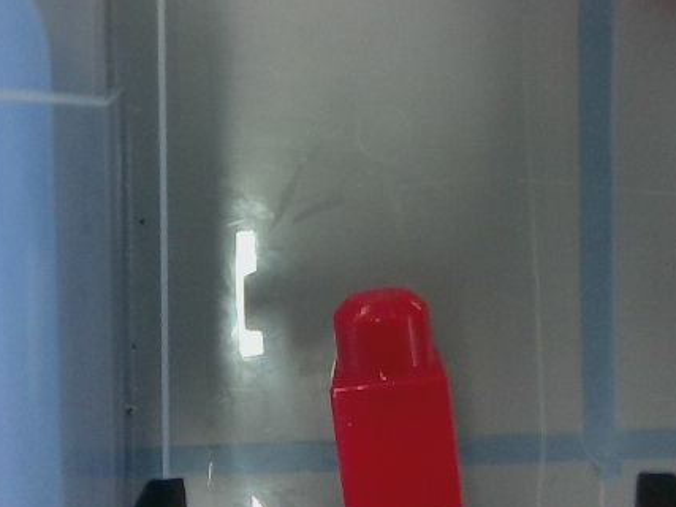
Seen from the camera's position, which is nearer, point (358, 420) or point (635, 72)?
point (358, 420)

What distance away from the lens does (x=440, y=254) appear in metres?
0.219

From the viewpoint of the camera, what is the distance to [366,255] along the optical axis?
0.722 feet

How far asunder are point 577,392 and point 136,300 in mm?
136

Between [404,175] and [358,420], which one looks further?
[404,175]

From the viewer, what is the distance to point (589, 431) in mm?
226

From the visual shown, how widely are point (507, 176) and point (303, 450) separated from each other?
0.104m

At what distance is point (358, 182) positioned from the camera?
0.217m

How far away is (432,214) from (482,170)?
19 millimetres

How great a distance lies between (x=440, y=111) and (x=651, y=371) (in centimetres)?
10.1

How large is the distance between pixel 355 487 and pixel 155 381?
0.073 meters

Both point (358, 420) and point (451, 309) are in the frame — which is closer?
point (358, 420)

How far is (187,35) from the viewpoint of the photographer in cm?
21.2

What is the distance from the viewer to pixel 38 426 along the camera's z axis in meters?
0.195

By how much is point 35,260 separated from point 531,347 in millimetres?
145

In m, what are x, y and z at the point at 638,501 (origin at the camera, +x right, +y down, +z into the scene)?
(0.059, 0.048, 0.144)

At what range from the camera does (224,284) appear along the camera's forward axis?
222mm

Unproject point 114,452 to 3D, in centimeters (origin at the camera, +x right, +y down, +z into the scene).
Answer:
(-6.8, 6.0, 22.7)

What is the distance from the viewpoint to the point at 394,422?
0.622ft

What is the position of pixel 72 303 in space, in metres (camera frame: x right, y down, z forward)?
(-0.073, 0.014, 0.204)

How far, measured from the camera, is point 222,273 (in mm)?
222
